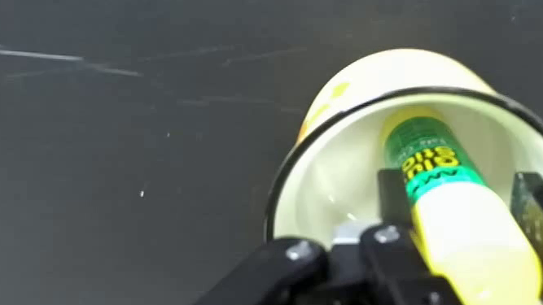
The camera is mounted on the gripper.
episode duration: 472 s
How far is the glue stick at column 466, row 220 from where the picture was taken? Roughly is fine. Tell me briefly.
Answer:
Somewhere near 14 cm.
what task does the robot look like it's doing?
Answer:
It seems to be putting a glue stick into a cup or taking it out.
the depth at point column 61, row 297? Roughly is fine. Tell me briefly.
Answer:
I'd say 30 cm.
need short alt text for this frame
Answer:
A black gripper at a cream, dark-rimmed cup with a green, white and yellow glue stick in its opening.
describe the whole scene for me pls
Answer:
A wrist camera looks down at a dark, scuffed surface with a cream, dark-rimmed cup or mug on the right. A glue stick with a green label and a yellow end is at the mouth of the cup, between black gripper fingers. The left side of the surface is empty apart from scratches and small specks.
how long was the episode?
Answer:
472 s
